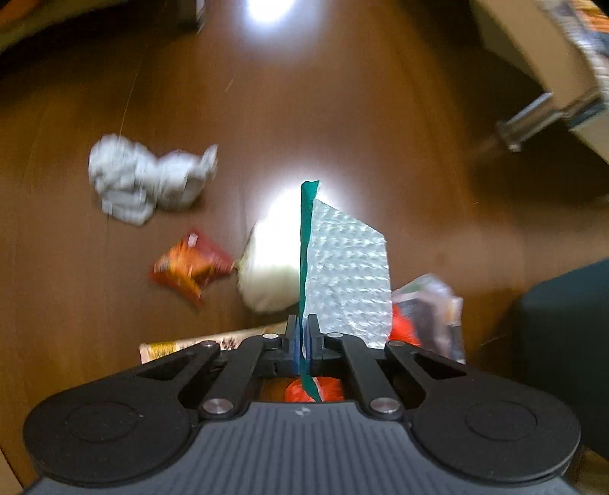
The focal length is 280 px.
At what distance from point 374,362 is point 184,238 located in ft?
0.732

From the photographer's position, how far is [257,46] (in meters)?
0.317

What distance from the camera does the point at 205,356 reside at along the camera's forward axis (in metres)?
0.084

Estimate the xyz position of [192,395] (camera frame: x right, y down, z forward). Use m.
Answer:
(-0.030, 0.040, 0.067)

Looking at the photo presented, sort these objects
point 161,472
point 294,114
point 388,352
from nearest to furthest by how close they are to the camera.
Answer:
point 161,472, point 388,352, point 294,114

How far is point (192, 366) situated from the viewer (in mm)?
76

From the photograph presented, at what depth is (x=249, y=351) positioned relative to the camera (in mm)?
90

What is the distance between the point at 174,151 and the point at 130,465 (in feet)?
0.951

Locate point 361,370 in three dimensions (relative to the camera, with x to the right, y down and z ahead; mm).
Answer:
(16, 34, 75)

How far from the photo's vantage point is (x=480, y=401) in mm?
53

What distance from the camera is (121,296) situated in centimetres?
24.0

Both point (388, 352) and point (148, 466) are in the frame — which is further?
point (388, 352)

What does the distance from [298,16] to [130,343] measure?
1.670 ft

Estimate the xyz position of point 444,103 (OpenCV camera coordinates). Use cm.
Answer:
(23.6, -24.6, 39.5)

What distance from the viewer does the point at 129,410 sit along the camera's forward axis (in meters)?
0.050

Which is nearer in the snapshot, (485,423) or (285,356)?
(485,423)

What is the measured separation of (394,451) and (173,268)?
9.56 inches

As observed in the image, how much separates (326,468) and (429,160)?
390 mm

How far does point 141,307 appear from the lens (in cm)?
24.4

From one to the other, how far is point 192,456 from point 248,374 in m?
0.034

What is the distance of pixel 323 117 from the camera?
31.8 cm

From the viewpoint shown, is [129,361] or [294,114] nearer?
[129,361]

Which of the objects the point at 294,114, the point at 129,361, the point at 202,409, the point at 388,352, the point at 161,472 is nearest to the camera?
the point at 161,472
